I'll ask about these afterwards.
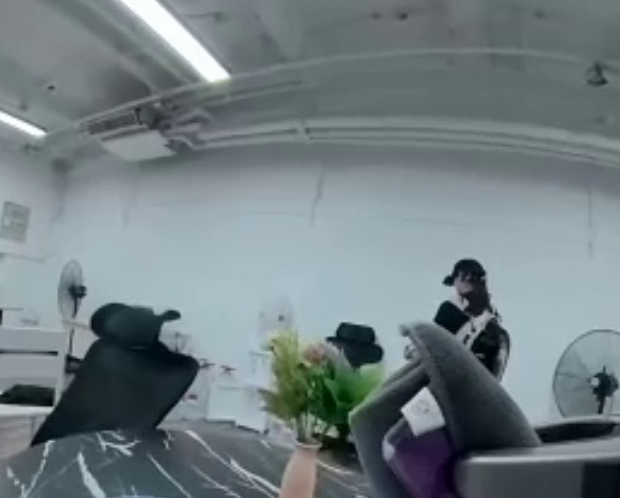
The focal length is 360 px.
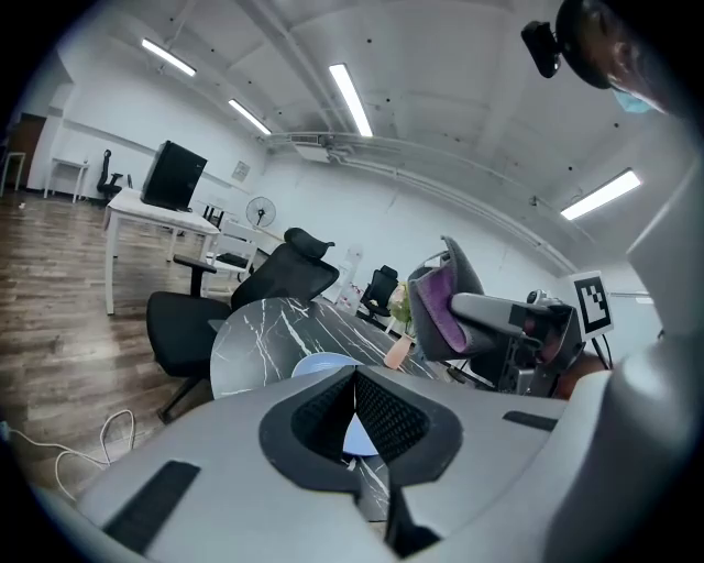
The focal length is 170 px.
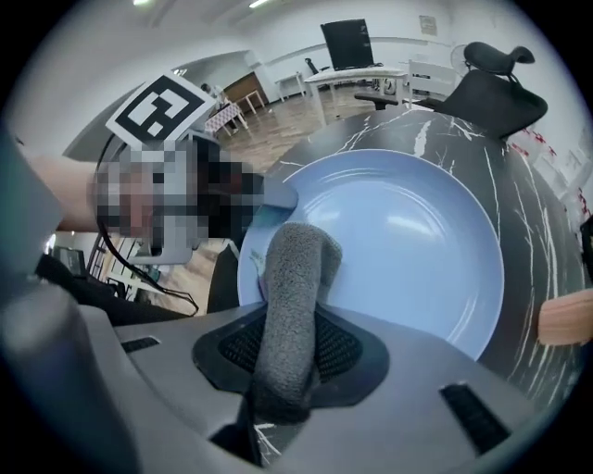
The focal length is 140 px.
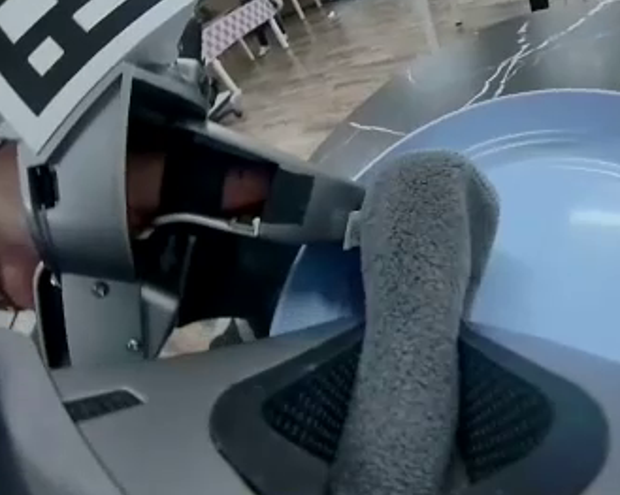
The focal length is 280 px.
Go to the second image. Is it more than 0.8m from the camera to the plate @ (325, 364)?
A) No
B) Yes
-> A) No
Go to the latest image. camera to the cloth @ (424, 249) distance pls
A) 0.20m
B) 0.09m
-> B) 0.09m
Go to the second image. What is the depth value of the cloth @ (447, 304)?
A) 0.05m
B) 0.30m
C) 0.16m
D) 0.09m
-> C) 0.16m
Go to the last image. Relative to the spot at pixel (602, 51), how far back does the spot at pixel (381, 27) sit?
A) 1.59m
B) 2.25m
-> B) 2.25m
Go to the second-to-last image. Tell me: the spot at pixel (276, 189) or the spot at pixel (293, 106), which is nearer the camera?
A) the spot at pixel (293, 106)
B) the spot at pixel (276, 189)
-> B) the spot at pixel (276, 189)
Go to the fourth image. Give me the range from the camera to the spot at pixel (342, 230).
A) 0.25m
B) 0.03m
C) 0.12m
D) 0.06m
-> C) 0.12m
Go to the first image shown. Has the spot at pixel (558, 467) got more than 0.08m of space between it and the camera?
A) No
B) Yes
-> B) Yes
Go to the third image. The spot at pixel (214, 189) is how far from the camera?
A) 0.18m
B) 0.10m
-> B) 0.10m
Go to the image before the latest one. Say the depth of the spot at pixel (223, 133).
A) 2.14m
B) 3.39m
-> B) 3.39m
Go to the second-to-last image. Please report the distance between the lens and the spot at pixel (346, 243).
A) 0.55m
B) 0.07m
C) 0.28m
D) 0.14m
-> D) 0.14m
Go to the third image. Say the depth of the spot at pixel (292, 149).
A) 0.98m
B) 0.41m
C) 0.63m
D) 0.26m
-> D) 0.26m
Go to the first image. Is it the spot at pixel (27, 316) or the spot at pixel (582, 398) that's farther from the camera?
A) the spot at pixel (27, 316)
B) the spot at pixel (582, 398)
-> A) the spot at pixel (27, 316)
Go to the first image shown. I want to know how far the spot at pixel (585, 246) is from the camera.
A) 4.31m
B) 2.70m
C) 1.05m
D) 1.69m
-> B) 2.70m
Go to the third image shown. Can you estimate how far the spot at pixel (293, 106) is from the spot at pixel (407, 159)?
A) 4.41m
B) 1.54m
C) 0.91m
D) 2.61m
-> A) 4.41m
